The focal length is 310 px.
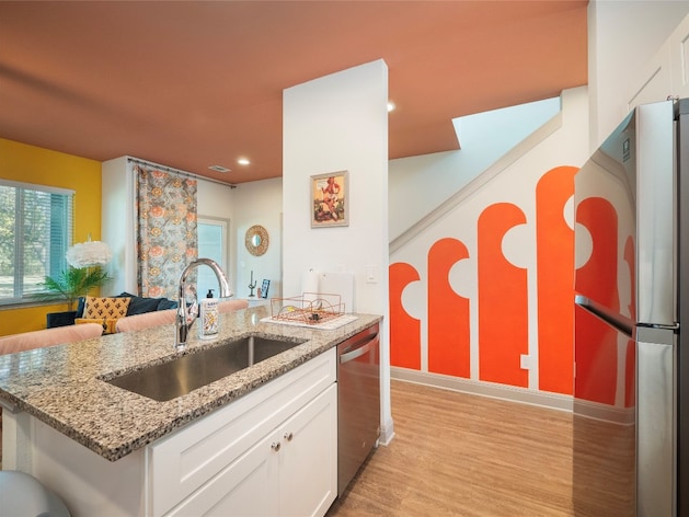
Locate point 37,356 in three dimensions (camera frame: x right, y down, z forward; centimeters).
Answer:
(-122, 39, 125)

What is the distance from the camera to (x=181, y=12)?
1.72 m

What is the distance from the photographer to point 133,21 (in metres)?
1.78

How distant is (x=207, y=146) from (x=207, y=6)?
240 cm

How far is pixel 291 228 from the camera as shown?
2.47 m

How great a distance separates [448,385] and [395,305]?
3.05 feet

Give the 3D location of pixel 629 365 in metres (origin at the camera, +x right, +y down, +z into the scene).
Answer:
(0.81, 0.31, 0.88)

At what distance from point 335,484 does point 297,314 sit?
924mm

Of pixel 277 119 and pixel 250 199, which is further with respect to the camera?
pixel 250 199

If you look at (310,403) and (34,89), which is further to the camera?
(34,89)

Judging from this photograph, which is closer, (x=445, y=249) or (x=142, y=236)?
(x=445, y=249)

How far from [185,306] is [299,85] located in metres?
1.92

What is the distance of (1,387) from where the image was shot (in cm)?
95

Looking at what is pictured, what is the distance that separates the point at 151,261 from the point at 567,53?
16.7 feet

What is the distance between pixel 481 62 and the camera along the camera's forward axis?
2.18m

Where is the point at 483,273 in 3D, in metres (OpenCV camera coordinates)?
(1.33, 0.14, 2.96)

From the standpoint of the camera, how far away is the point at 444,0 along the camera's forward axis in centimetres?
164

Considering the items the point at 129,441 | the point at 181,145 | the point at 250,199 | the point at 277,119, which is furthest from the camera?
the point at 250,199

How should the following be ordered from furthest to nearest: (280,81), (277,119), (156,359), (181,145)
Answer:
(181,145) → (277,119) → (280,81) → (156,359)

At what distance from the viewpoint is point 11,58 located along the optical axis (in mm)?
2114

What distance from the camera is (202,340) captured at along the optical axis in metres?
1.47

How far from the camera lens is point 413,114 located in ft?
9.66

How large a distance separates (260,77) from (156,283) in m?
3.46
